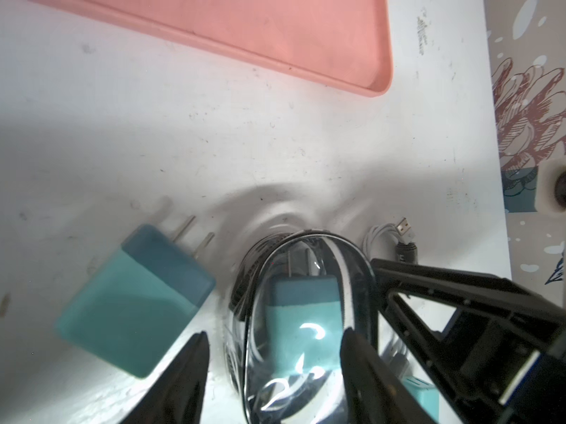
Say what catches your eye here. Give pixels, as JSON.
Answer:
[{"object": "case", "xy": [304, 264]}, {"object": "teal adapter", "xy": [300, 308]}]

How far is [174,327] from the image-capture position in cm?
9.9

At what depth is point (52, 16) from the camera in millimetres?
97

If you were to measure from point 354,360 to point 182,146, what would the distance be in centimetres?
12.2

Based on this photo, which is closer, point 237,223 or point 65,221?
point 65,221

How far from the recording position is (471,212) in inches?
14.92

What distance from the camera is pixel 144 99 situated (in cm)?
11.7

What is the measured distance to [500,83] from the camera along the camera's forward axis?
527 mm

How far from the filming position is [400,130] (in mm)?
264

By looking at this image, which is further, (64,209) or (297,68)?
(297,68)

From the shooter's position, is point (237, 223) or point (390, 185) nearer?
point (237, 223)

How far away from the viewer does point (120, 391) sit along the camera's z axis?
10.8 centimetres

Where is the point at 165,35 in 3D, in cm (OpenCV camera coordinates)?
(-6.2, -8.7, 12.1)

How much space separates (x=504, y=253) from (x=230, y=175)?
571mm

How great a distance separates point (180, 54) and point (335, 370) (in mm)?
182

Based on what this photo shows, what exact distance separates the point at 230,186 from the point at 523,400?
167 mm

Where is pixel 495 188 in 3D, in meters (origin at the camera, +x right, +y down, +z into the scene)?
(0.397, -0.042, 0.460)

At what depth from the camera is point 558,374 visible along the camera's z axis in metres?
0.10
